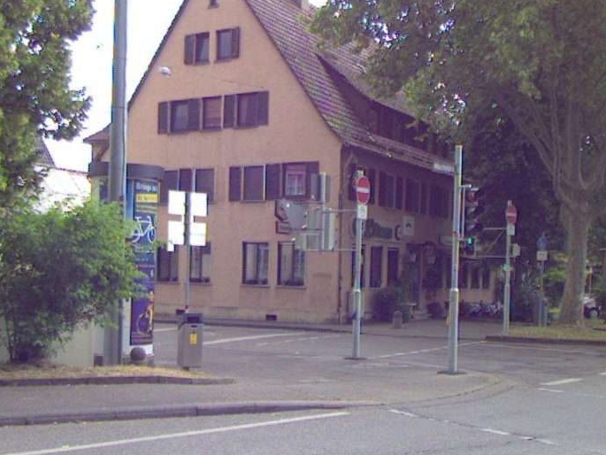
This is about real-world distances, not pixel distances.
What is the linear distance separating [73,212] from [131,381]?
2428 mm

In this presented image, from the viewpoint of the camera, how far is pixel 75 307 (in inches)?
483

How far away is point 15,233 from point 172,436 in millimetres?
4798

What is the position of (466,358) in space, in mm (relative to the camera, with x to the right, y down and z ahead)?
(3497, 2720, 18854)

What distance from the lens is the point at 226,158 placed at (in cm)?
3515

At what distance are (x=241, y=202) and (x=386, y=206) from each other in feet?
20.4

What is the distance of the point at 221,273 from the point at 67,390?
25138 mm

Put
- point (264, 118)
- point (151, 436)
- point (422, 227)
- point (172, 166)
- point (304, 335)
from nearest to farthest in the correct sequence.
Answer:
1. point (151, 436)
2. point (304, 335)
3. point (264, 118)
4. point (172, 166)
5. point (422, 227)

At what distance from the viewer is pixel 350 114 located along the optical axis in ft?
117

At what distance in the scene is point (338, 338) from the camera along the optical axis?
78.2ft

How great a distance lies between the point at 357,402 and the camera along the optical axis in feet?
35.9

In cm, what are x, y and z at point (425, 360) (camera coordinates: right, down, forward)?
(238, 253, 1723)

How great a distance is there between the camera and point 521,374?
15.9m

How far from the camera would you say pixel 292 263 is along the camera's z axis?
39.7 m

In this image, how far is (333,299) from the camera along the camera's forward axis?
32.6 m

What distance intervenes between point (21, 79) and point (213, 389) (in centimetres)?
452

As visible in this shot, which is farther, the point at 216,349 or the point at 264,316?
the point at 264,316

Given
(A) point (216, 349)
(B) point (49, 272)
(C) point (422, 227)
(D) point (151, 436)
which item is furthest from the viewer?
(C) point (422, 227)

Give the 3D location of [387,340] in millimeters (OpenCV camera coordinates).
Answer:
(2234, 2934, 23508)

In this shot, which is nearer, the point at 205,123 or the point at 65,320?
the point at 65,320

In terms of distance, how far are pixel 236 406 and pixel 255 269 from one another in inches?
960

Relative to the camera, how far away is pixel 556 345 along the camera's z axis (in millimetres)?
23127

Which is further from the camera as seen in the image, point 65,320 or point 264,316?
point 264,316
